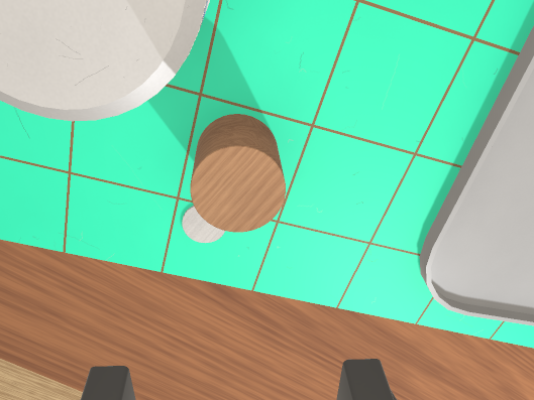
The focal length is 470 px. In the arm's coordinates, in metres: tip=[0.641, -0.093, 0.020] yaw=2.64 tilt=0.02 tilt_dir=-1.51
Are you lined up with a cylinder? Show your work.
Cylinder: at (237, 174)
Where the gripper would land: (235, 180)
Error right in the image ≈ 0.001 m
Error up in the image ≈ 0.003 m
Image right, in the arm's axes = (cos(yaw), sin(yaw)) = (cos(2.64), sin(2.64)) = (-0.877, 0.481)
Image up, in the arm's axes = (-sin(yaw), cos(yaw)) = (-0.481, -0.877)
Move = error right * image right + error up * image up = 0.001 * (-0.877, 0.481) + 0.003 * (-0.481, -0.877) = (-0.002, -0.002) m
Target = tip + move = (0.641, -0.093) + (-0.002, -0.002) = (0.639, -0.095) m
Distance to move = sqrt((-0.002)^2 + (-0.002)^2) = 0.003 m
Lined up (within 0.02 m)? 0.003 < 0.02, so yes
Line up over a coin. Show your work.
Coin: at (199, 228)
Where the gripper would land: (235, 180)
Error right in the image ≈ -0.021 m
Error up in the image ≈ -0.049 m
Image right, in the arm's axes = (cos(yaw), sin(yaw)) = (cos(2.64), sin(2.64)) = (-0.877, 0.481)
Image up, in the arm's axes = (-sin(yaw), cos(yaw)) = (-0.481, -0.877)
Move = error right * image right + error up * image up = -0.021 * (-0.877, 0.481) + (-0.049) * (-0.481, -0.877) = (0.042, 0.033) m
Target = tip + move = (0.641, -0.093) + (0.042, 0.033) = (0.683, -0.060) m
Distance to move = sqrt(0.042^2 + 0.033^2) = 0.053 m
Lined up to begin with (within 0.02 m)? 0.053 >= 0.02, so no
